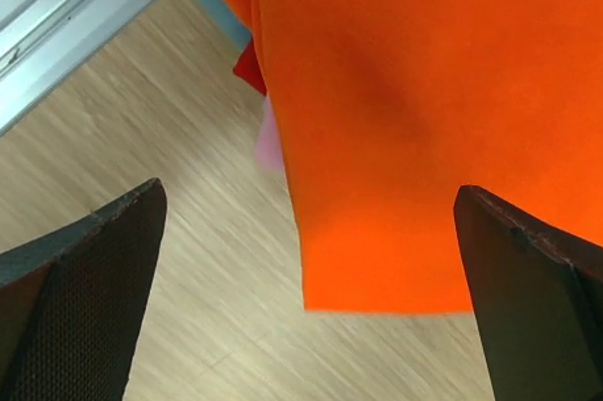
> Left or right: which direction should I push the metal rail @ 24,38 to widen its gap from the photo's centre line?
left
> To move the metal rail @ 24,38 to the centre of the picture, should it be slid right or left?
right
